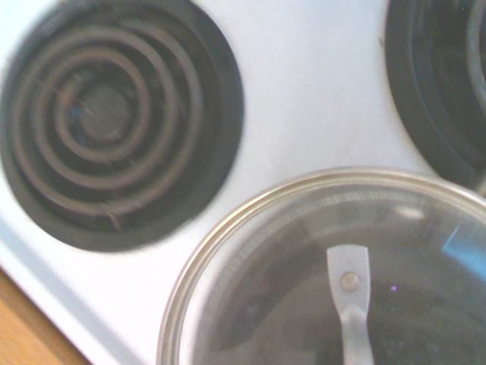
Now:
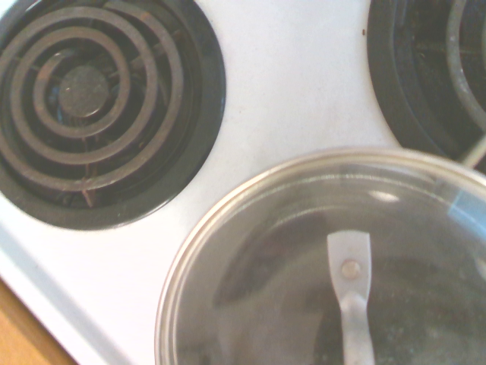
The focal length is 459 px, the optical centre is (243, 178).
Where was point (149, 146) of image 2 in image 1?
[171, 166]
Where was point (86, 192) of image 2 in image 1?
[112, 215]
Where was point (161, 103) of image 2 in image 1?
[180, 122]
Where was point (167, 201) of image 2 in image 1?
[191, 222]
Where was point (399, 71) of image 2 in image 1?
[419, 81]
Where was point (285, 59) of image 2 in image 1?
[303, 73]
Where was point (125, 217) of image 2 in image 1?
[151, 236]
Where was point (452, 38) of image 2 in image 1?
[472, 45]
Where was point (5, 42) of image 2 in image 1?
[23, 66]
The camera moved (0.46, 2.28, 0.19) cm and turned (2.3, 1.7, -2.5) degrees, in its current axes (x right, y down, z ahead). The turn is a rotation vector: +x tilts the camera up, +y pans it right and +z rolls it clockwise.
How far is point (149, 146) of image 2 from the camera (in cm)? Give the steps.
Match in image 1: (171, 166)
Lens distortion: small
Corrected for the turn = (171, 166) rotated by (-2.3, -1.7, 2.5) degrees = (157, 181)
Parallax in y = 181 - 146 = 35 px
Pixels from centre = 181 - 178 = 3 px
Depth = (focal length * move down - pixels from centre * move ahead) / parallax = (459 * 2.28 - 3 * 0.19) / 35 = (1046.52 - 0.57) / 35 = 1045.95 / 35 = 29.9 cm
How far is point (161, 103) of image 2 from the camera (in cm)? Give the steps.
Match in image 1: (180, 122)
Lens distortion: small
Corrected for the turn = (180, 122) rotated by (-2.3, -1.7, 2.5) degrees = (168, 137)
Parallax in y = 137 - 103 = 34 px
Pixels from centre = 137 - 178 = -41 px
Depth = (focal length * move down - pixels from centre * move ahead) / parallax = (459 * 2.28 - (-41) * 0.19) / 34 = (1046.52 - (-7.79)) / 34 = 1054.31 / 34 = 31.0 cm
